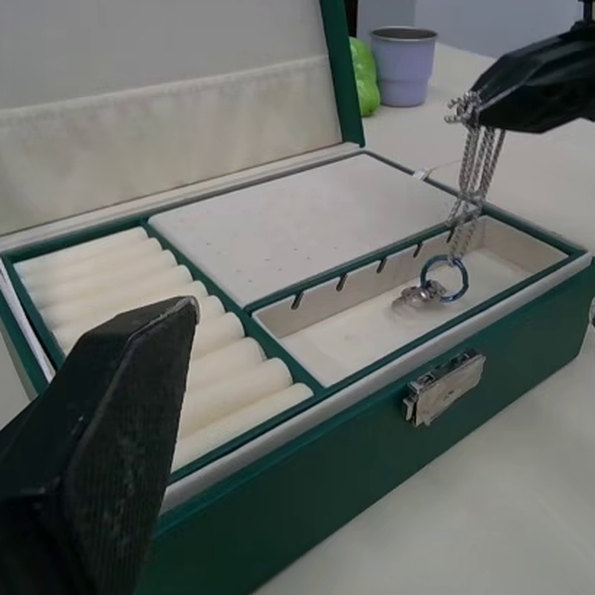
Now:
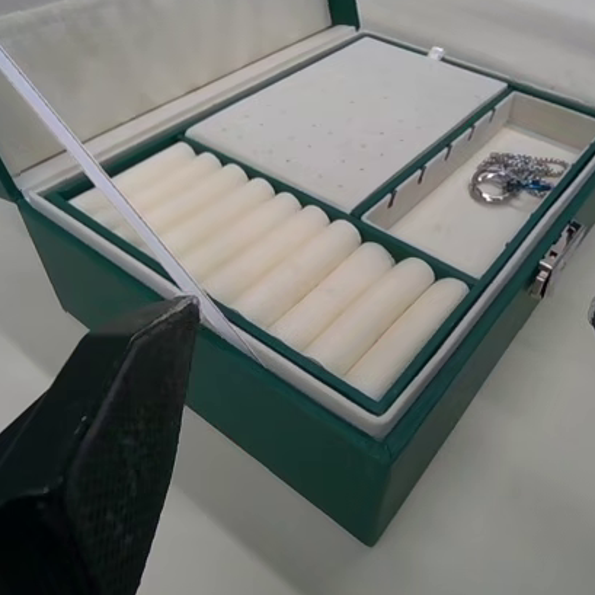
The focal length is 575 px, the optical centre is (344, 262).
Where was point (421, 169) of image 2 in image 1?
[340, 277]
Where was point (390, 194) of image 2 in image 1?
[295, 295]
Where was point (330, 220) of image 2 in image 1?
[224, 311]
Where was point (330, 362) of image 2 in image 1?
hidden
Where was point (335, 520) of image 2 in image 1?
out of view
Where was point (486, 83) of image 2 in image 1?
[457, 205]
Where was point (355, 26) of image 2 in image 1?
[360, 144]
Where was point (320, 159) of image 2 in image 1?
[250, 256]
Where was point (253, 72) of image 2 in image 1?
[240, 175]
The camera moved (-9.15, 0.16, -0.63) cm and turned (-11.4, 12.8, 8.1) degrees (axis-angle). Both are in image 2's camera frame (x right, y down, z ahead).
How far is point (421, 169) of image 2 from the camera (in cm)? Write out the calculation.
Match in image 1: (340, 277)
Lens distortion: small
Corrected for the turn = (340, 277) rotated by (11.4, -12.8, -8.1) degrees = (202, 170)
Disparity in x = 202 - 421 = -219 px
Pixels from centre = 202 - 344 = -142 px
Depth = (focal length * move right - pixels from centre * move ahead) / disparity = (575 * (-9.15) - (-142) * (-0.63)) / (-219) = (-5261.25 - 89.46) / (-219) = -5350.71 / (-219) = 24.4 cm
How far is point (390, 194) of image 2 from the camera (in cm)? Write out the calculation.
Match in image 1: (295, 295)
Lens distortion: small
Corrected for the turn = (295, 295) rotated by (11.4, -12.8, -8.1) degrees = (157, 195)
Disparity in x = 157 - 390 = -233 px
Pixels from centre = 157 - 344 = -187 px
Depth = (focal length * move right - pixels from centre * move ahead) / disparity = (575 * (-9.15) - (-187) * (-0.63)) / (-233) = (-5261.25 - 117.81) / (-233) = -5379.06 / (-233) = 23.1 cm
